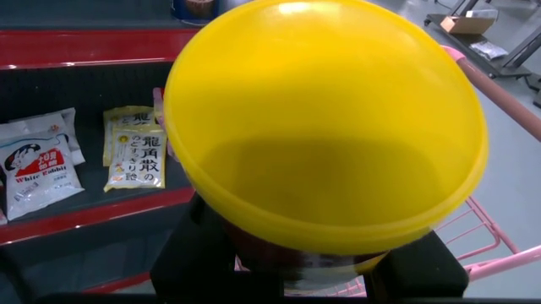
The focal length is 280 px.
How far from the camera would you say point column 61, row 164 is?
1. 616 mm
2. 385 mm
1

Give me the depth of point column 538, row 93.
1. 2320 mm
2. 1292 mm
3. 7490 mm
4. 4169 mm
1

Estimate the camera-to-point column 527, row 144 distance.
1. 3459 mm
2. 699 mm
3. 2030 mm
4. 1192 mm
3

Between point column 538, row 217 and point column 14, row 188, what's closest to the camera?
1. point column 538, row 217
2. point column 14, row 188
2

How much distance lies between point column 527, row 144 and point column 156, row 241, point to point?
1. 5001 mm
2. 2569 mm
2

